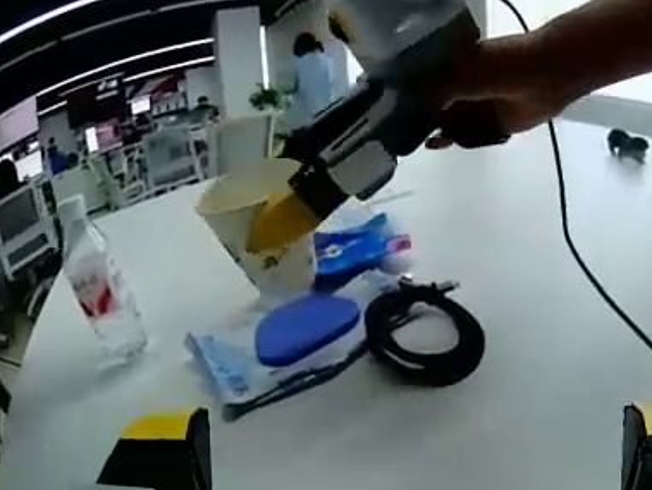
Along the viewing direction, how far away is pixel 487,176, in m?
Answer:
0.73 m from the camera.
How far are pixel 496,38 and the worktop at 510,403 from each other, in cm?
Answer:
It's about 25 cm.
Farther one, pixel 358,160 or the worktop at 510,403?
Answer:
The worktop at 510,403 is further.
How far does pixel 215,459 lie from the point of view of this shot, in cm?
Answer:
Looks like 23 cm.
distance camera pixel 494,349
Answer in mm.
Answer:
About 280 mm from the camera.
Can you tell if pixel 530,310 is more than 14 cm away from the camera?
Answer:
yes
